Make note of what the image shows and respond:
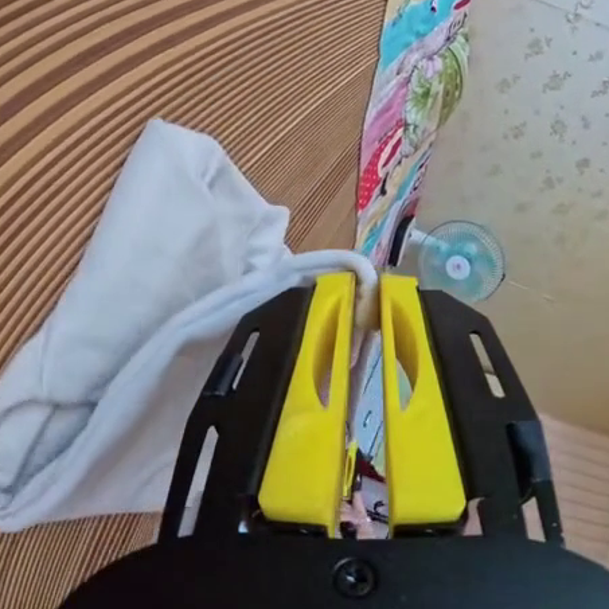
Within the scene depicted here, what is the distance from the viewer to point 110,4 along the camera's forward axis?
0.152 meters

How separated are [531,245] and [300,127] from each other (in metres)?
1.525

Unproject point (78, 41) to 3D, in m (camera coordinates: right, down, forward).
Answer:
(-0.124, -0.130, 0.150)

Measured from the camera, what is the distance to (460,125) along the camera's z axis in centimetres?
127.6

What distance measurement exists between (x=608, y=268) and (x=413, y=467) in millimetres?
1902

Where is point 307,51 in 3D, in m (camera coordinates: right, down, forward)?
(-0.007, -0.272, 0.356)

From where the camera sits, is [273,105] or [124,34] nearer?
[124,34]

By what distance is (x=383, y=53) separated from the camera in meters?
0.565

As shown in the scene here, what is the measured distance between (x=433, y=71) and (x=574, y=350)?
73.96 inches

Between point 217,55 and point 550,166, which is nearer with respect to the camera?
point 217,55

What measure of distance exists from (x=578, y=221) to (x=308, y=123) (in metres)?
1.440

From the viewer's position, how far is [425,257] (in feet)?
5.028

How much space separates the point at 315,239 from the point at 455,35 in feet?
2.862

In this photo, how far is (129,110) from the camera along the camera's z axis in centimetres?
20.6

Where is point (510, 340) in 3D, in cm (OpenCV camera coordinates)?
(125.6, 24.0, 209.4)

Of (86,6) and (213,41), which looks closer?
(86,6)

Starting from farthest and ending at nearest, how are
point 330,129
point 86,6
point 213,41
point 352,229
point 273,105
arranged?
point 352,229 > point 330,129 > point 273,105 > point 213,41 > point 86,6

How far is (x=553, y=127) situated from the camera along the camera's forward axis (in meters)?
1.078

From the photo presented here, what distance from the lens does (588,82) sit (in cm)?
88.5

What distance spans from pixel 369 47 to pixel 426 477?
602 mm

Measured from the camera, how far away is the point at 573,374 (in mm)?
2057

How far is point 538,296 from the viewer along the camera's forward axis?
5.678 feet

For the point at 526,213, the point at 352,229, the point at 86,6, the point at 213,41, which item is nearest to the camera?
the point at 86,6
